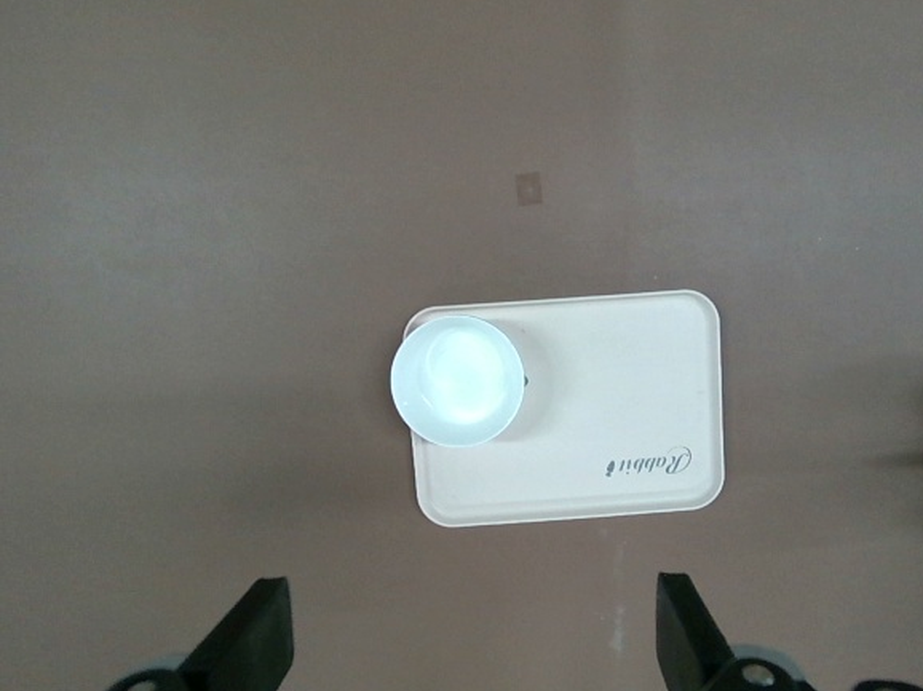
Do you know how wide the white bowl is?
A) 0.120 m
B) 0.240 m
-> A)
depth from camera for the white bowl
A) 0.331 m
B) 1.033 m
C) 0.585 m
-> C)
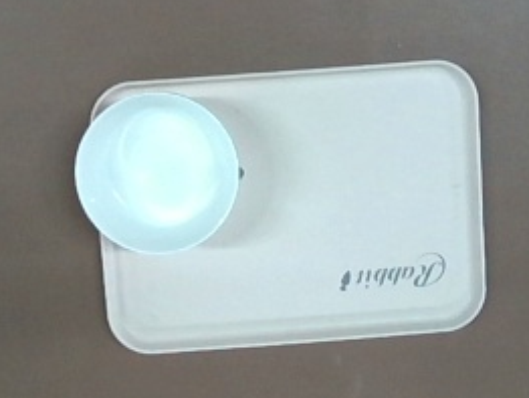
depth from camera for the white bowl near [158, 172]
A) 0.604 m
B) 0.289 m
C) 1.265 m
-> A)
